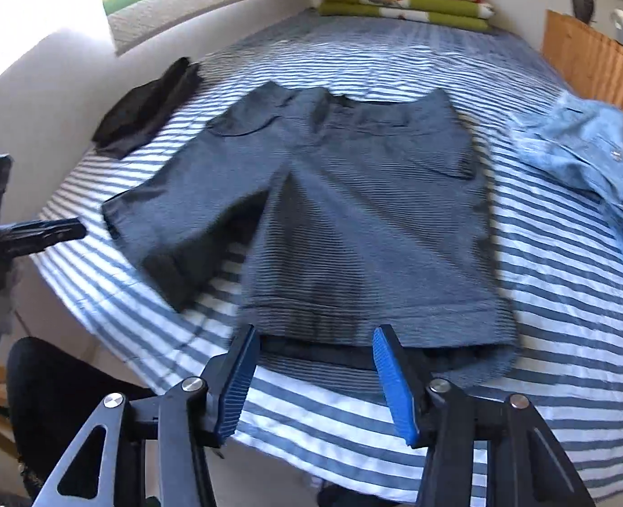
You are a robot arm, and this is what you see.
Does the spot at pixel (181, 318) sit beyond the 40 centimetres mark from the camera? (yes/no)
no
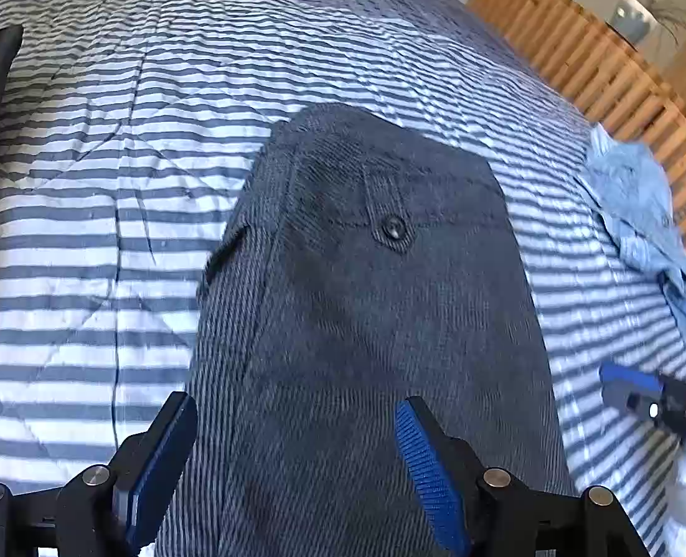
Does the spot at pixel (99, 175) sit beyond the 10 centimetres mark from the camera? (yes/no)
yes
